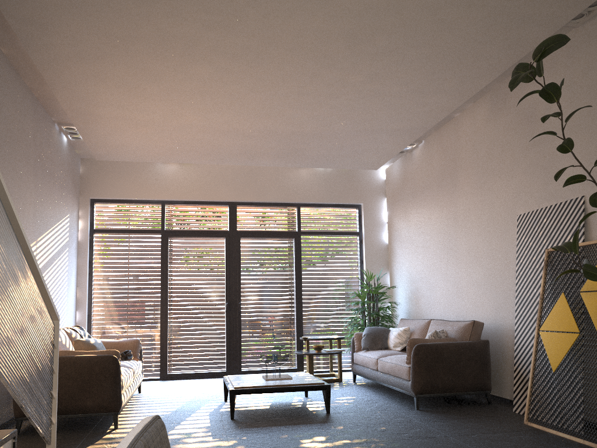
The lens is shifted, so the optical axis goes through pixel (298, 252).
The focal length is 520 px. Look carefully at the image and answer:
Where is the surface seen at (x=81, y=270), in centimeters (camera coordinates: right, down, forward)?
(-338, 29, 805)

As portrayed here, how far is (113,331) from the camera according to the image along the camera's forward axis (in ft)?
26.9

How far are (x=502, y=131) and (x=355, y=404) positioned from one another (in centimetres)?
346

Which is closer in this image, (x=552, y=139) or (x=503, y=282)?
(x=552, y=139)

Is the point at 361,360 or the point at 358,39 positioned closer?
the point at 358,39

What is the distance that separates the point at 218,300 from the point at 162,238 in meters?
1.35

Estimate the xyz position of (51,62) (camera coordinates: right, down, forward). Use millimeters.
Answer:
(-2310, -1779, 4829)

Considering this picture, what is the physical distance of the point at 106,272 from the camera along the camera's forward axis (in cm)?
829

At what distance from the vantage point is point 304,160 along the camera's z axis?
8.20 meters

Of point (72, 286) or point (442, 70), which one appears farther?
point (72, 286)

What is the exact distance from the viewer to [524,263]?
5.26m

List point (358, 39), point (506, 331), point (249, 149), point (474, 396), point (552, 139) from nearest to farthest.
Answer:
point (358, 39), point (552, 139), point (506, 331), point (474, 396), point (249, 149)

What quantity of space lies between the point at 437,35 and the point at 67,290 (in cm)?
589

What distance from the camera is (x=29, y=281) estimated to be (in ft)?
8.60

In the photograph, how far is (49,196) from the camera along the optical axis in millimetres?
6473

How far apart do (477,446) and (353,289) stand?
205 inches

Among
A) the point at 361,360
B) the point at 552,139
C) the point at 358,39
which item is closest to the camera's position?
the point at 358,39

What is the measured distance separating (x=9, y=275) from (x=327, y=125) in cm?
493

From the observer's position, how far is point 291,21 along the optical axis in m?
4.24

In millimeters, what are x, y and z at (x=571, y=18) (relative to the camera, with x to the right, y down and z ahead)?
(2265, -1935, 4281)

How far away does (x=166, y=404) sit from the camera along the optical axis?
6052 mm

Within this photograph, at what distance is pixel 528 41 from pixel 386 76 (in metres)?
1.34

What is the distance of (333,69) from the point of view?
16.7 feet
